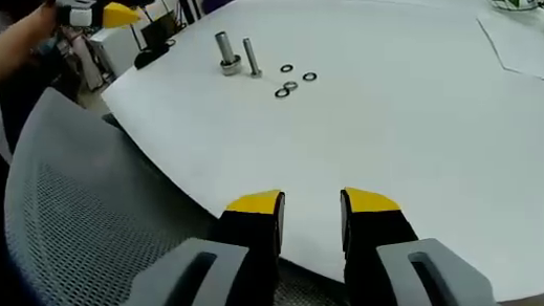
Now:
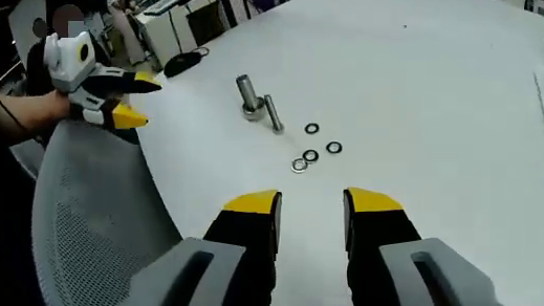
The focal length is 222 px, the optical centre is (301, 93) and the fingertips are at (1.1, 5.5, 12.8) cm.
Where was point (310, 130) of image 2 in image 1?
[285, 70]
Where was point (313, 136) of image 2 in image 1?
[289, 73]
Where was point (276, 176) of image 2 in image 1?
[260, 114]
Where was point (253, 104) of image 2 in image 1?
[230, 59]
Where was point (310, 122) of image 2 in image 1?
[284, 64]
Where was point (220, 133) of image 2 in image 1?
[201, 91]
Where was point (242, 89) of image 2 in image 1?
[221, 44]
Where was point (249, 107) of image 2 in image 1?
[227, 62]
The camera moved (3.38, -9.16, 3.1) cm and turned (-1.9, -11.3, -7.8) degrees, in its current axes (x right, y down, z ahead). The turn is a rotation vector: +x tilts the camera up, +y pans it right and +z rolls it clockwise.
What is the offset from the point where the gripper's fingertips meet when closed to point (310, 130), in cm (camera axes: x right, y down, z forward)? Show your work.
Match in image 1: (285, 70)
Lens distortion: small
Without the rotation = (285, 70) rotated by (1.9, 11.3, 7.8) degrees = (333, 63)
Disparity in y = 63 − 130 = -67 px
Pixels from centre = 63 − 93 = -30 px
Depth = (focal length × move down − pixels from centre × move ahead) / disparity = (222 × (-9.16) − (-30) × 3.1) / (-67) = (-2033.52 − (-93)) / (-67) = -1940.52 / (-67) = 29.0 cm
Right of the camera = (x − centre x) × depth / focal length = (310 − 301) × 29.0 / 222 = 1.2 cm
Down from the camera = (y − centre y) × depth / focal length = (130 − 93) × 29.0 / 222 = 4.8 cm
From the fingertips = (right, down, depth) − fingertips = (1.2, 4.8, 29.0) − (1.1, 5.5, 12.8) = (0.1, -0.7, 16.2) cm
Is that point where the fingertips would close? no
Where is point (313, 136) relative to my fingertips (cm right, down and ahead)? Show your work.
Match in image 1: (289, 73)
Lens distortion: small
Without the rotation = (289, 73) rotated by (1.9, 11.3, 7.8) degrees = (336, 67)
Disparity in y = 67 − 136 = -69 px
Pixels from centre = 67 − 93 = -26 px
Depth = (focal length × move down − pixels from centre × move ahead) / disparity = (222 × (-9.16) − (-26) × 3.1) / (-69) = (-2033.52 − (-80.6)) / (-69) = -1952.92 / (-69) = 28.3 cm
Right of the camera = (x − centre x) × depth / focal length = (313 − 301) × 28.3 / 222 = 1.5 cm
Down from the camera = (y − centre y) × depth / focal length = (136 − 93) × 28.3 / 222 = 5.5 cm
From the fingertips = (right, down, depth) − fingertips = (1.5, 5.5, 28.3) − (1.1, 5.5, 12.8) = (0.4, 0.0, 15.5) cm
Is that point where the fingertips would close? no
